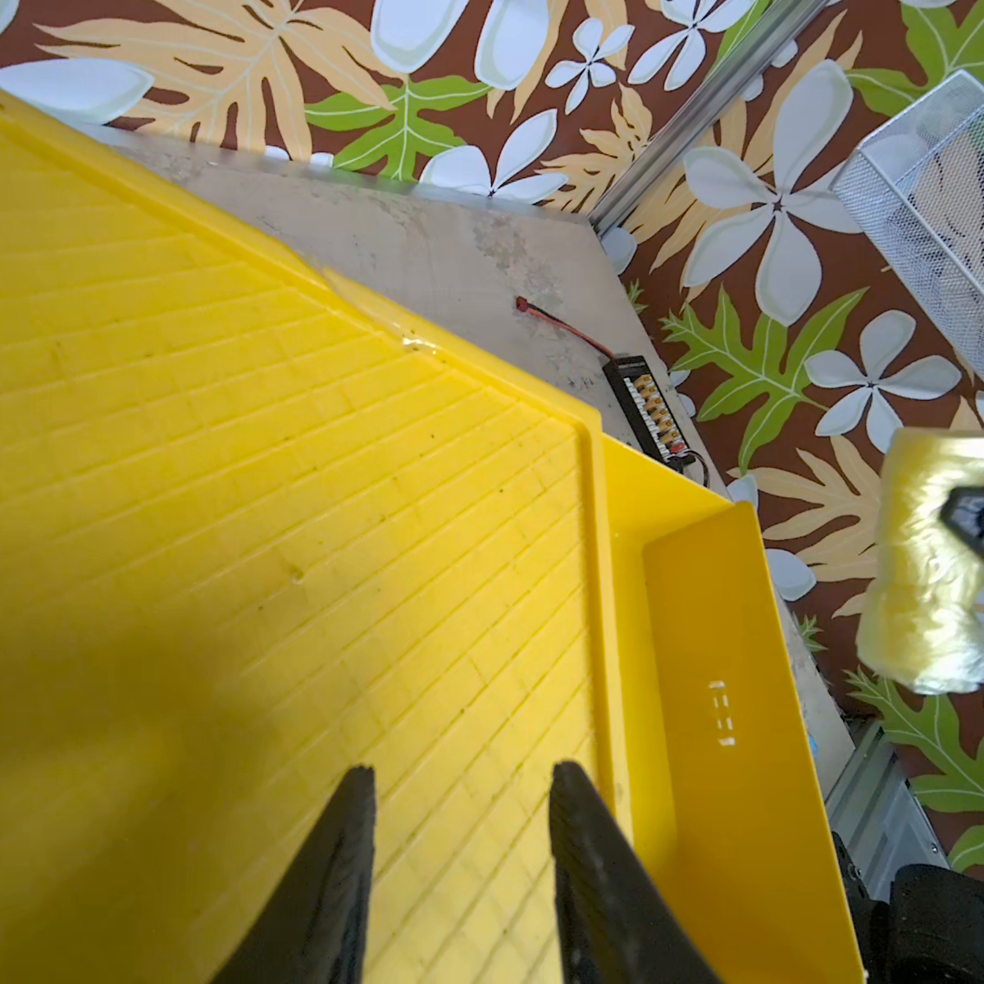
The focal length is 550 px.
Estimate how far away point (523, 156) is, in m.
0.666
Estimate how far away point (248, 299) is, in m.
0.151
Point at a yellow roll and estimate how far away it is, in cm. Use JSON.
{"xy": [921, 633], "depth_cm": 24.1}
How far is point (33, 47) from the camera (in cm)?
37.0
